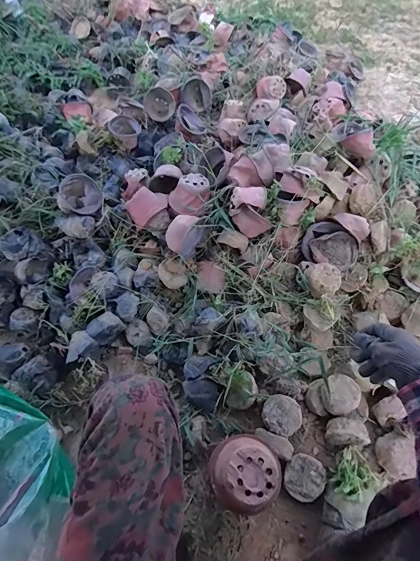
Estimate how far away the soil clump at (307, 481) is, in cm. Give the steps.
Edge pixels: (304, 453), (304, 503)
Physical size ≈ 9.3 cm
Size in the image = 503 - 453 = 50 px
Focal length ≈ 330 px
Distance from the camera = focal length * physical size / size in the image = 330 * 9.3 / 50 = 61.4 cm
